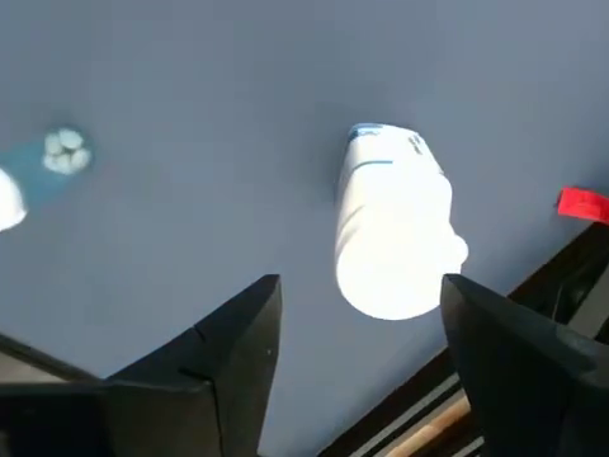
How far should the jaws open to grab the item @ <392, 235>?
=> 1.5 inches
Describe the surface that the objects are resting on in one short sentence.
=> The objects are on a smooth, plain grey-blue surface.
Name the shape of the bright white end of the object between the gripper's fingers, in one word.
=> Round
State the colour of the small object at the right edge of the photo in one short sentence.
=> The small object at the right edge is red.
